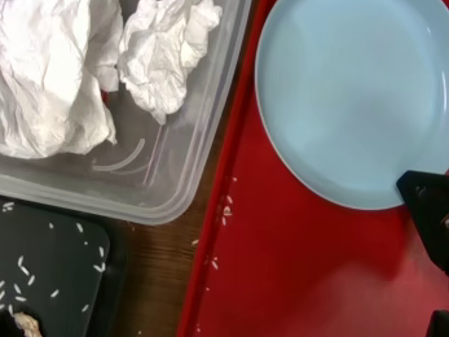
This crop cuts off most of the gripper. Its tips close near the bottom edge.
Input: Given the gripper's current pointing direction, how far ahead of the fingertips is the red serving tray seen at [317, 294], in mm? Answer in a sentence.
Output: I'd say 180mm.
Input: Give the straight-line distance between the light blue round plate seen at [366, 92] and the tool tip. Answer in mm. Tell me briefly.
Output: Roughly 279mm.
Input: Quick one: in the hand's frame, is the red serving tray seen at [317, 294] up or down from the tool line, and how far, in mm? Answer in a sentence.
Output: The gripper should go 145mm down.
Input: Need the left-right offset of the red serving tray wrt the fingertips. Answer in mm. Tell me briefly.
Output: Estimate: 71mm right.
